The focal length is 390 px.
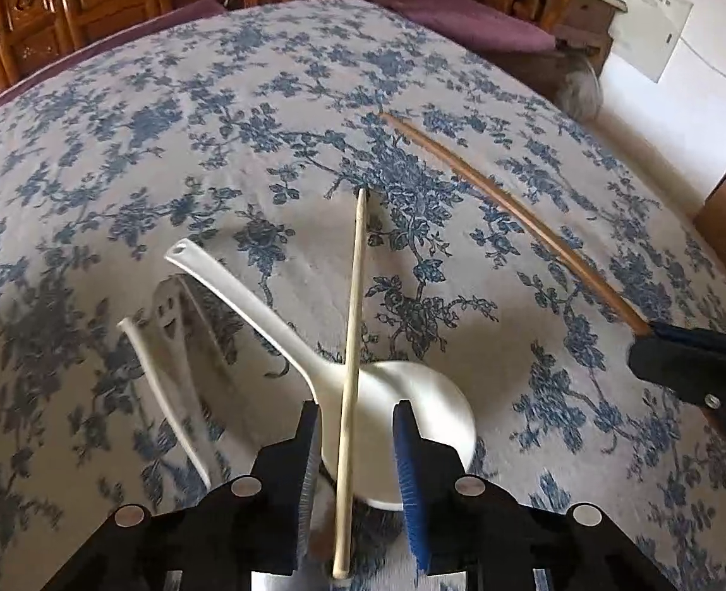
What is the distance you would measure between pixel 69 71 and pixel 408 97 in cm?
45.1

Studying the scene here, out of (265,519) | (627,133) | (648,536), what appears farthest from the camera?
(627,133)

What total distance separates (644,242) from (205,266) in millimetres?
290

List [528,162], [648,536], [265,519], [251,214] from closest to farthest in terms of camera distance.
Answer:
1. [265,519]
2. [648,536]
3. [251,214]
4. [528,162]

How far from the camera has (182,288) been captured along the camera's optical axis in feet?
0.58

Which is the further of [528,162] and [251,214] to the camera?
[528,162]

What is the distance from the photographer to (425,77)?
0.33 metres

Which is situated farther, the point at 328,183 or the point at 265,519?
the point at 328,183

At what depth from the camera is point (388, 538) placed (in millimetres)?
126

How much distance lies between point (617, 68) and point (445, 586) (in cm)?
182.4

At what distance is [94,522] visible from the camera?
11.2 cm

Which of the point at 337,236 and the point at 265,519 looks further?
the point at 337,236

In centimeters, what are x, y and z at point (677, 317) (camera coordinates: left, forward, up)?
(-21.1, 19.8, -1.1)

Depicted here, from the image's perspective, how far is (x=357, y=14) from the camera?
436mm

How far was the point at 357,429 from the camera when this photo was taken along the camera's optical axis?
13.6 centimetres

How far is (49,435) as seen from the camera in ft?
0.42

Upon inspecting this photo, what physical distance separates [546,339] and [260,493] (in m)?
0.16

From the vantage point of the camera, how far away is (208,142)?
244 mm

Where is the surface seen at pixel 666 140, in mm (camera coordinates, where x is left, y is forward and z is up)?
(-1229, 1125, 650)

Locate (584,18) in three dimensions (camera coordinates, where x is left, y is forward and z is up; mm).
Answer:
(-803, 974, 1024)

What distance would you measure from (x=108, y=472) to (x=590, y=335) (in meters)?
0.24

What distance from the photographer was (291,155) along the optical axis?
0.784ft

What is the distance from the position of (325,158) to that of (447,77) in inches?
7.44
